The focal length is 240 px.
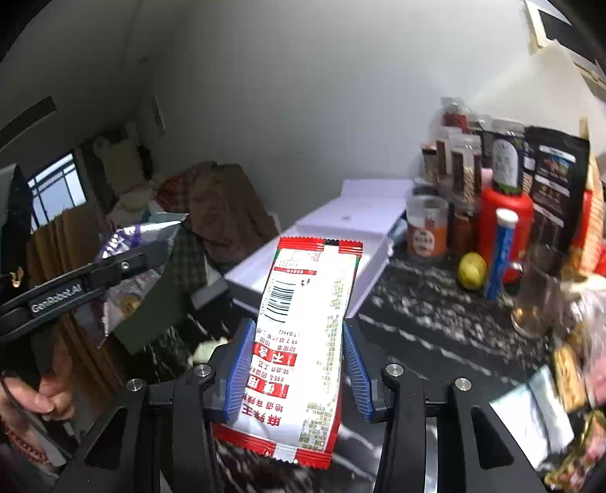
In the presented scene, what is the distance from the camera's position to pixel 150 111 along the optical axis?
5.613 ft

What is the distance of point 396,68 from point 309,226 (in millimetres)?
473

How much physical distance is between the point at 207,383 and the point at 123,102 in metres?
3.006

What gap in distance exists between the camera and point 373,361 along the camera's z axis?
81 mm

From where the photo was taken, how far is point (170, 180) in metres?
0.875

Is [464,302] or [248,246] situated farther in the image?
[248,246]

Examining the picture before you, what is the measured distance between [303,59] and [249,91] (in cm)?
31.9

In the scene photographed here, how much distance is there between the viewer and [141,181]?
2.410 metres

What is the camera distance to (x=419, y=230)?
39.5 cm

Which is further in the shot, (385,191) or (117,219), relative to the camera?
(117,219)

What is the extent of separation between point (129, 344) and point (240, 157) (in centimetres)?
109.7

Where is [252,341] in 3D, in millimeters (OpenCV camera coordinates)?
(-25, 47, 110)

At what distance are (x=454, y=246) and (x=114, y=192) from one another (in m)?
3.260

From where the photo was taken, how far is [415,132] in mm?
513

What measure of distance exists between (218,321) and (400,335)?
30.8 centimetres

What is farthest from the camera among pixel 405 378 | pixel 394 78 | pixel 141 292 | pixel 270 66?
pixel 270 66

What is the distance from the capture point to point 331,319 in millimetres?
118

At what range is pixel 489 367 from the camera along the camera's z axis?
0.659 feet

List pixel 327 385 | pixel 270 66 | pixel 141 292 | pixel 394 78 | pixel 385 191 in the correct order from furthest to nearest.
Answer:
1. pixel 270 66
2. pixel 385 191
3. pixel 394 78
4. pixel 141 292
5. pixel 327 385

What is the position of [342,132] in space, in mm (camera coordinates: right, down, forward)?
(120, -349, 665)

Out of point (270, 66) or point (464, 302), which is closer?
point (464, 302)

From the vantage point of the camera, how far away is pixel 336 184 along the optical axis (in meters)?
0.782

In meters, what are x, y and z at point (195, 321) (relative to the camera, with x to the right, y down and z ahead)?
(-0.206, 0.142, 0.408)
